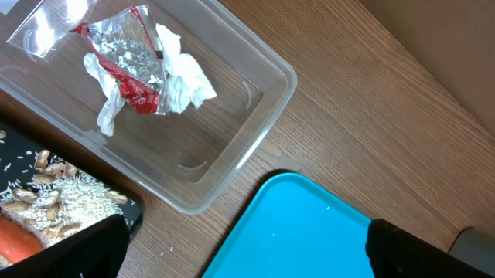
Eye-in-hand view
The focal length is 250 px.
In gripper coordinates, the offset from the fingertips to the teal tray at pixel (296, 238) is 7 centimeters to the right, 22 centimeters down and 19 centimeters forward.
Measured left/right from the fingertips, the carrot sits 26 centimeters to the left.
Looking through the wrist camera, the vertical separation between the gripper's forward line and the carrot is 16 centimeters down.
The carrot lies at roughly 28 centimeters from the camera.
